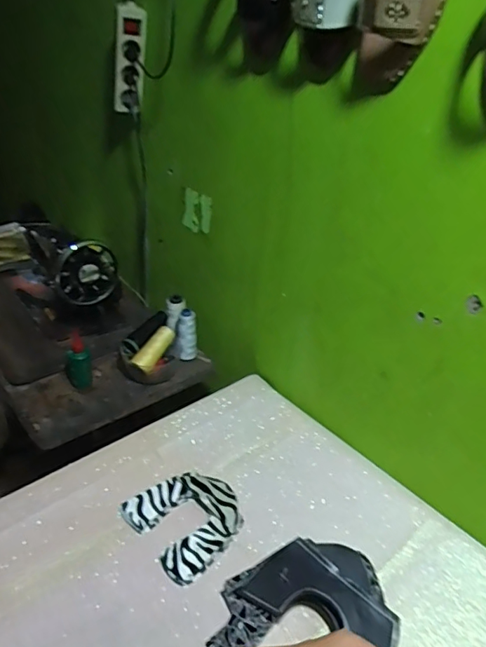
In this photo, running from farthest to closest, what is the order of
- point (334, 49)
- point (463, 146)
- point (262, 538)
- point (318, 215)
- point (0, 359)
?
point (0, 359)
point (318, 215)
point (262, 538)
point (334, 49)
point (463, 146)

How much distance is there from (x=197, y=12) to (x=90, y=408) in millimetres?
703

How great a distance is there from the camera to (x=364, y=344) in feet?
2.499

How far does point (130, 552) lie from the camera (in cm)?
65.4

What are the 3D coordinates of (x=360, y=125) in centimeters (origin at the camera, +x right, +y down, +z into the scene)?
(15.8, -26.4, 65.6)

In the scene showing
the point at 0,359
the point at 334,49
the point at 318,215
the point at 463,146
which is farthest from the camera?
the point at 0,359

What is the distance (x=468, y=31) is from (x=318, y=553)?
0.608m

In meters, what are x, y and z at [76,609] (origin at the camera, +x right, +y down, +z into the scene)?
(-0.206, 0.355, 0.580)

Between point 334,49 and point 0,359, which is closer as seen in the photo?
point 334,49

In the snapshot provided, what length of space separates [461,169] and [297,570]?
0.517m

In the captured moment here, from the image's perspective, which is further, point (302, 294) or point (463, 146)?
point (302, 294)

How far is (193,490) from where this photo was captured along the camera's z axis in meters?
0.725

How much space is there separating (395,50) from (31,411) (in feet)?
2.647

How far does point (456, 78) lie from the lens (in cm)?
53.0

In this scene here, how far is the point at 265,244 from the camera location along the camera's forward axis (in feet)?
3.079

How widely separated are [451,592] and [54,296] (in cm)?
103.0

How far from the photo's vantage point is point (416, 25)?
516 mm

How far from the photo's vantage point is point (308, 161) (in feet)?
2.506

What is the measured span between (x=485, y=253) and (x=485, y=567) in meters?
0.434

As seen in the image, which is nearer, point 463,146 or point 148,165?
point 463,146

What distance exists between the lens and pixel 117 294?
1.129 meters

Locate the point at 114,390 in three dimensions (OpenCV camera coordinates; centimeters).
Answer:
(-25.6, 13.4, 95.0)

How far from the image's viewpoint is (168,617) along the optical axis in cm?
57.6
